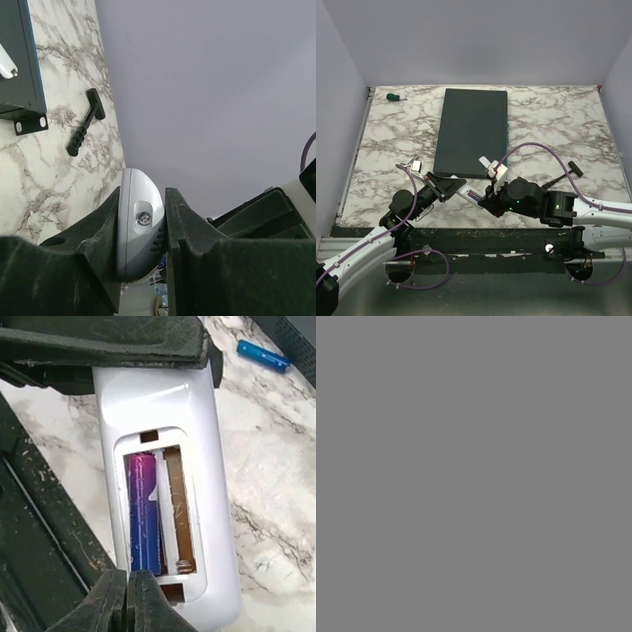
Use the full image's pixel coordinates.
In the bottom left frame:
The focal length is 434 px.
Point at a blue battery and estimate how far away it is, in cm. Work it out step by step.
Location: (263, 356)
Opposite edges: (237, 345), (288, 367)
Size in pixels = √((288 − 237)² + (367 − 345)²) = 56 px
Actual size ≈ 4.3 cm
Depth = focal length × actual size / size in pixels = 434 × 4.3 / 56 = 33.3 cm
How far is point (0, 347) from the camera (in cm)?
14.8
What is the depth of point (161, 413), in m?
0.15
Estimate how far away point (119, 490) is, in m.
0.16
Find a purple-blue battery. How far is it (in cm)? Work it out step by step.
Location: (143, 516)
Opposite edges: (130, 515), (158, 513)
Size in pixels = √((158 − 130)² + (515 − 513)²) = 28 px
Actual size ≈ 1.0 cm
Depth = focal length × actual size / size in pixels = 434 × 1.0 / 28 = 15.5 cm
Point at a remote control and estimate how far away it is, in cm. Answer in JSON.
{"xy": [216, 533], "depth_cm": 15.1}
